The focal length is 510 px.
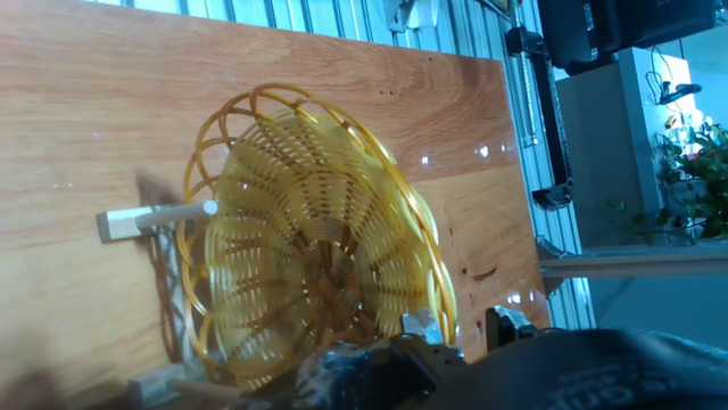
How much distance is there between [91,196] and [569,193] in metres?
0.752

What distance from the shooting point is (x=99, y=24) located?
37.0 cm

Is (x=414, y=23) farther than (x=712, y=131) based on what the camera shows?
No

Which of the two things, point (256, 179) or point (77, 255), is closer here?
point (256, 179)

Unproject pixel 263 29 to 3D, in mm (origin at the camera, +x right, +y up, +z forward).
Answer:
(-100, 165, 475)

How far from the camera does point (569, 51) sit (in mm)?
2277

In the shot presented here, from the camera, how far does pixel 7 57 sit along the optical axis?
1.067ft

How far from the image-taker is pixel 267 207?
0.963 ft

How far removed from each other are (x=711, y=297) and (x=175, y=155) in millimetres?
1831

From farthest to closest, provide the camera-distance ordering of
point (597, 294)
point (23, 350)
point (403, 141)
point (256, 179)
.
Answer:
point (597, 294)
point (403, 141)
point (23, 350)
point (256, 179)

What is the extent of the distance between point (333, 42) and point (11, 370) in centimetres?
39.7

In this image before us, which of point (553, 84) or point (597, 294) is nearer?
point (553, 84)

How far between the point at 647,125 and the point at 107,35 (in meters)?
1.871

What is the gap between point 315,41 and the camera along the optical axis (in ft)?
1.707

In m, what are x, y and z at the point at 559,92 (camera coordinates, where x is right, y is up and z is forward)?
(0.744, 0.458, 2.051)

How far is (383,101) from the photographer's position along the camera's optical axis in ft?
1.924

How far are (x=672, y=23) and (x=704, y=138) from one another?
0.714 metres

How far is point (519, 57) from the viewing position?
2.705 feet

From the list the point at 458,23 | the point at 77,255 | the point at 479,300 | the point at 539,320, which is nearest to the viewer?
the point at 77,255

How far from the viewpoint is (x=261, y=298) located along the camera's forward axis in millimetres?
300

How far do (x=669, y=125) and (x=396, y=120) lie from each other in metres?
1.812

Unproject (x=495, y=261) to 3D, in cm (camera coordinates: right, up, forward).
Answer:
(17.2, -7.4, 71.7)

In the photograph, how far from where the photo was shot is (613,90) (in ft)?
6.230
